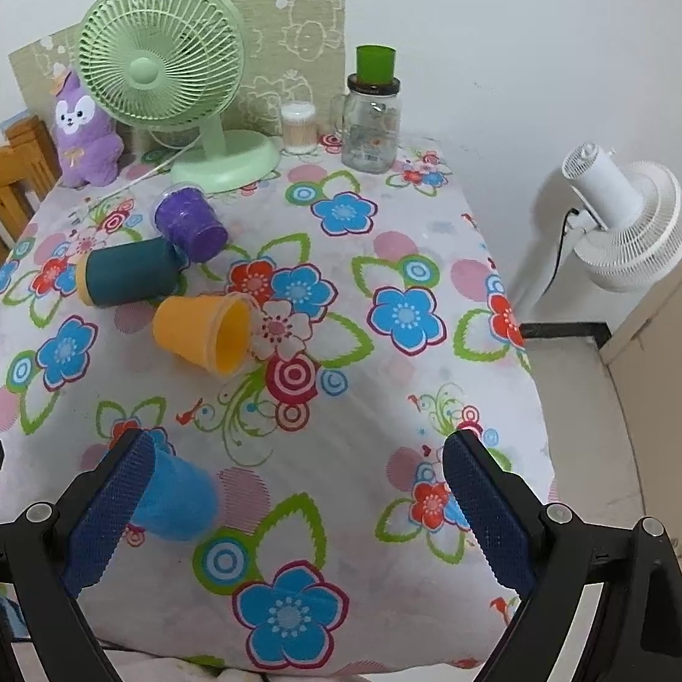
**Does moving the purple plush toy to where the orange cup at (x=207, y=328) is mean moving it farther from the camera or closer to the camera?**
closer

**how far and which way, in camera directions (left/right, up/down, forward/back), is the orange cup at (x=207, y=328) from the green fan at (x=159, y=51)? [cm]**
7.5 right, then 29.4 down, then 0.5 back

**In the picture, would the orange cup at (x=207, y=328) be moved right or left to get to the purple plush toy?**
left

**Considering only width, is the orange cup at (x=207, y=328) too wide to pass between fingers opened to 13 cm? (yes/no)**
no

